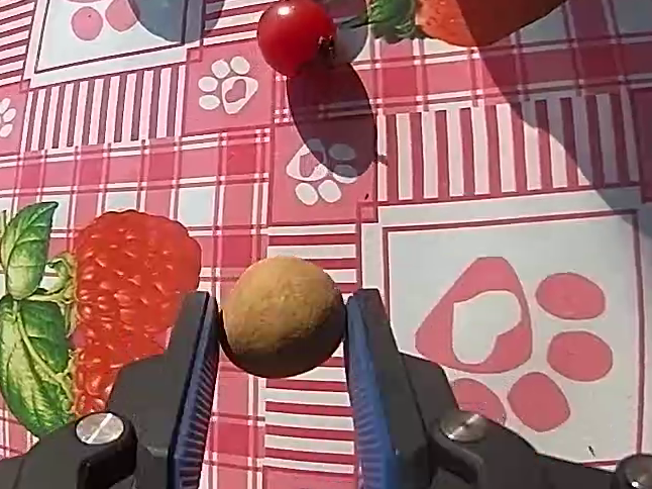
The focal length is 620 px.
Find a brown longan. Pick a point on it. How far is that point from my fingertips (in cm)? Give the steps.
Where the fingertips would meet: at (282, 326), depth ≈ 12.9 cm
Brown longan: at (281, 314), depth ≈ 11.1 cm
Forward = object depth - fingertip depth = 11.1 - 12.9 = -1.8 cm
Right of the fingertips ≈ 0.0 cm
Down from the fingertips ≈ -0.7 cm
Total distance = √(forward² + right² + down²) = √((-1.8)² + 0.0² + (-0.7)²) = 1.9 cm
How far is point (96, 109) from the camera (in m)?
0.20
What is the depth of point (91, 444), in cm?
7.4
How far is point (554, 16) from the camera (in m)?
0.15
